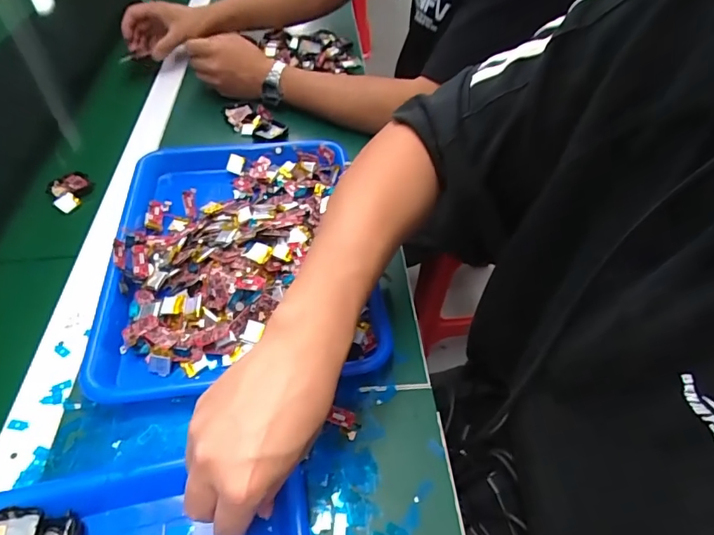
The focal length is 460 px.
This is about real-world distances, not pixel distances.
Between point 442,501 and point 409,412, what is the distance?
0.070 meters

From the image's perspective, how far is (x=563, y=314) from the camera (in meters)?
0.344

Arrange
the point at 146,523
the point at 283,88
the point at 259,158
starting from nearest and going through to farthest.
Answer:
the point at 146,523 < the point at 259,158 < the point at 283,88

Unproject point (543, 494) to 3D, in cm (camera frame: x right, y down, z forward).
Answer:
(14.7, 18.0, 36.4)

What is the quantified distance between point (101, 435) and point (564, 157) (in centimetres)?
39.5

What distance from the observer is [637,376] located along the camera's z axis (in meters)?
0.283

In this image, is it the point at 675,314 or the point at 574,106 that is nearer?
the point at 675,314

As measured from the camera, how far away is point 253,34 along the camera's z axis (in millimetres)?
787

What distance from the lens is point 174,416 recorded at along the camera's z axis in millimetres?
367

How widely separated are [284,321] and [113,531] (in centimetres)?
18.8

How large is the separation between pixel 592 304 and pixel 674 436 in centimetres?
9.0

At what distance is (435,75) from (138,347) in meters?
0.478

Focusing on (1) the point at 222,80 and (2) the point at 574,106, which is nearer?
(2) the point at 574,106

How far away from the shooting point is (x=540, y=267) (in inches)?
13.97

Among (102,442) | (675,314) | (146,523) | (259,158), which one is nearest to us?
(675,314)

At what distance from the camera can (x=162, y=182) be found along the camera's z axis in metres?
0.552

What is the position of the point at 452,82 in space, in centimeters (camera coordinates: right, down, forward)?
(7.5, -14.5, 36.1)

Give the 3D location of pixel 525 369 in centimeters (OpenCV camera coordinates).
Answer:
(14.3, 8.7, 39.1)

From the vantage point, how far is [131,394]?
352 millimetres

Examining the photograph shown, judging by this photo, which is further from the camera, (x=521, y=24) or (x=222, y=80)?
(x=222, y=80)

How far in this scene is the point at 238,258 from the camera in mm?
425

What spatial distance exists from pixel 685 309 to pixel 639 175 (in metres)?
0.080

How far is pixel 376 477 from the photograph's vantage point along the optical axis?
0.343m
